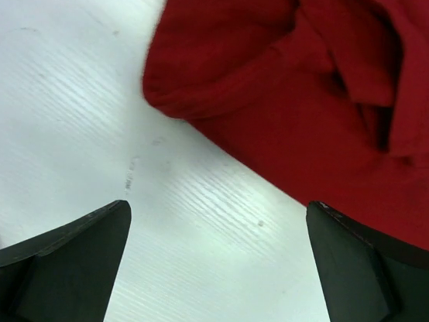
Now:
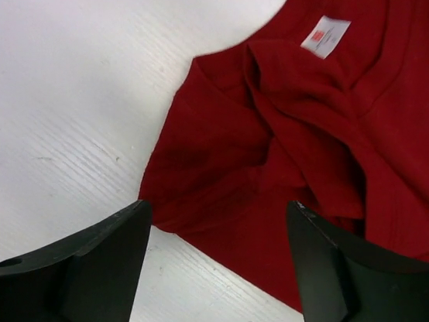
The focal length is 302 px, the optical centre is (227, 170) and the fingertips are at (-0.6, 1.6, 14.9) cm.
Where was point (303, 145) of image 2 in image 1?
[332, 20]
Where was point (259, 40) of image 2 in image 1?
out of view
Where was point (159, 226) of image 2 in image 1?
[166, 112]
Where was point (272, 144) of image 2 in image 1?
[298, 17]
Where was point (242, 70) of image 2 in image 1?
out of view
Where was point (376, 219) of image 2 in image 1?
[405, 108]
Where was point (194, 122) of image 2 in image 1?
out of view
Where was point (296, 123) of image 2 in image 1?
out of view
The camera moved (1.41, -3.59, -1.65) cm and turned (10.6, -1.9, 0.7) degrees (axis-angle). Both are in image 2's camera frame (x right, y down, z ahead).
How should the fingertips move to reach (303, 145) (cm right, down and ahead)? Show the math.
Match in image 1: (332, 20)
Lens distortion: small
Without the rotation = (332, 20) rotated by (-10.6, 1.9, -0.7) degrees = (334, 82)
Parallax in y = 82 - 145 = -63 px
Pixels from centre = 82 - 170 = -88 px
Depth = (focal length * move down - pixels from centre * move ahead) / parallax = (302 * (-3.59) - (-88) * (-1.65)) / (-63) = (-1084.18 - 145.2) / (-63) = -1229.38 / (-63) = 19.5 cm
Right of the camera = (x - centre x) * depth / focal length = (303 - 227) * 19.5 / 302 = 4.9 cm
Down from the camera = (y - centre y) * depth / focal length = (145 - 170) * 19.5 / 302 = -1.6 cm
Offset = (right, down, depth) - fingertips = (4.9, -1.6, 19.5) - (-0.6, 1.6, 14.9) = (5.5, -3.2, 4.6) cm
If I closed now, would that point be between the fingertips? no
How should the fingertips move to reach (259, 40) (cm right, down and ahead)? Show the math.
Match in image 1: out of view, so can't triangulate
Estimated depth ≈ 18.0 cm
Right of the camera = (x - centre x) * depth / focal length = (259 - 227) * 18.0 / 302 = 1.9 cm
Down from the camera = (y - centre y) * depth / focal length = (40 - 170) * 18.0 / 302 = -7.7 cm
Offset = (right, down, depth) - fingertips = (1.9, -7.7, 18.0) - (-0.6, 1.6, 14.9) = (2.5, -9.3, 3.1) cm
If I closed now, would that point be between the fingertips? no
